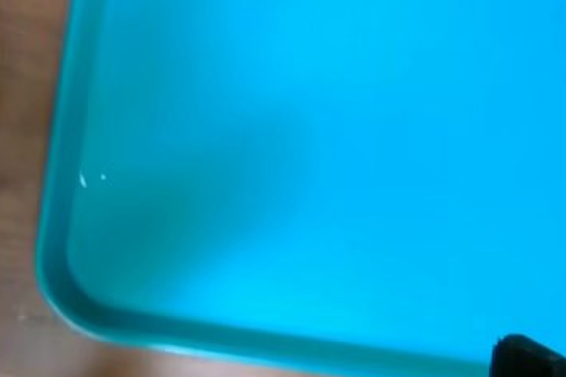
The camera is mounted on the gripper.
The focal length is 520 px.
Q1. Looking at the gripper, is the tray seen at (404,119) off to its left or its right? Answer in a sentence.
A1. Compared with the jaws, the tray seen at (404,119) is off to the right.

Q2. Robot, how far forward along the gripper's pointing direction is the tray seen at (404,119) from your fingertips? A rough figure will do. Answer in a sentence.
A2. To be level with the tray seen at (404,119), the gripper must still advance 22 centimeters.

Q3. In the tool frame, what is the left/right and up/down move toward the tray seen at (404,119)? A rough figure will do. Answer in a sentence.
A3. In the gripper's frame, pointing the fingers straight at the tray seen at (404,119) calls for a shift of 9 centimeters to the right and 4 centimeters down.

